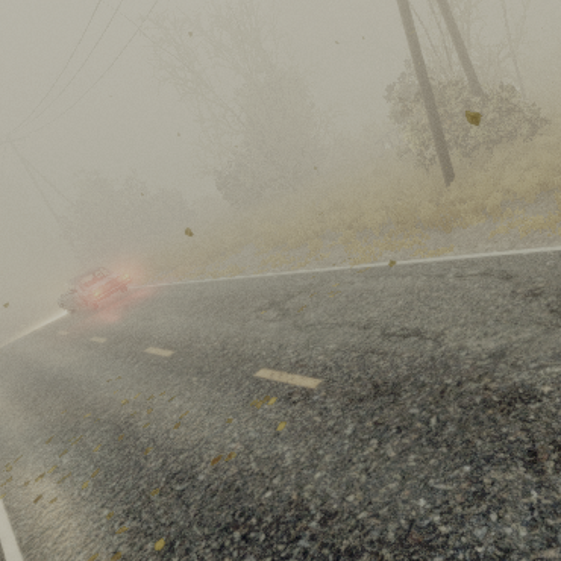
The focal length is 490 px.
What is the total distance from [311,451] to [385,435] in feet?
2.75

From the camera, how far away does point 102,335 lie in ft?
50.4

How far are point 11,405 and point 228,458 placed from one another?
31.8 feet

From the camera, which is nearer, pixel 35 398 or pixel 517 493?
pixel 517 493

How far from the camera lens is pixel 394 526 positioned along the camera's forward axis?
3.53m

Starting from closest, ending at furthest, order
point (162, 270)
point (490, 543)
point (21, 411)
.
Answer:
point (490, 543)
point (21, 411)
point (162, 270)

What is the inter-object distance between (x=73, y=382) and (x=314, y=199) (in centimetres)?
1438

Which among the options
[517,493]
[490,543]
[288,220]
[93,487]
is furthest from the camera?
[288,220]

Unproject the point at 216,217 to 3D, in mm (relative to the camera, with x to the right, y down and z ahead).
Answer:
(-4006, -4035, 32900)

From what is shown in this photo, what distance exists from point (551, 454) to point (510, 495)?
47 centimetres

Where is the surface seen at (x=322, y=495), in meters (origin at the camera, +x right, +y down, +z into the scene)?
(0.39, 1.94, 4.26)

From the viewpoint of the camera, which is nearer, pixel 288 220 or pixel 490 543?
pixel 490 543

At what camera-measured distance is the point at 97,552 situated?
17.5 ft

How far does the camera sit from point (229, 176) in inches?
1168

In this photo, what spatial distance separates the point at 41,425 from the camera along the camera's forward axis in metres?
10.3

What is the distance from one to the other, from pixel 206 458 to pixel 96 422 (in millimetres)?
3829

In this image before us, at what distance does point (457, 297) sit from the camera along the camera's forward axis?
6.50 meters

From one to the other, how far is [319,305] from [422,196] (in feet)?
18.1

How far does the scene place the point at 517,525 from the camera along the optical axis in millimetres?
3005

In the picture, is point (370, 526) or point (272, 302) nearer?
point (370, 526)
